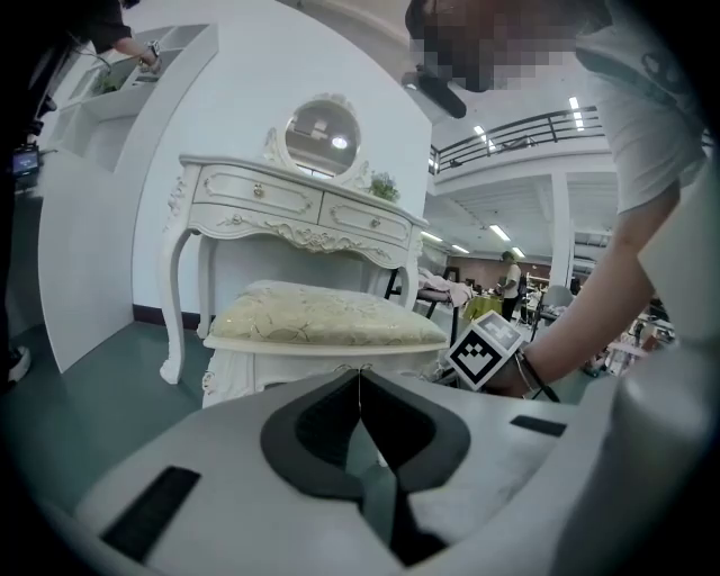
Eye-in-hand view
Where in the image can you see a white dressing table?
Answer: <294, 208>
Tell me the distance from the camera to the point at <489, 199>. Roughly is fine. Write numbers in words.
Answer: Two hundred seventy-seven centimetres
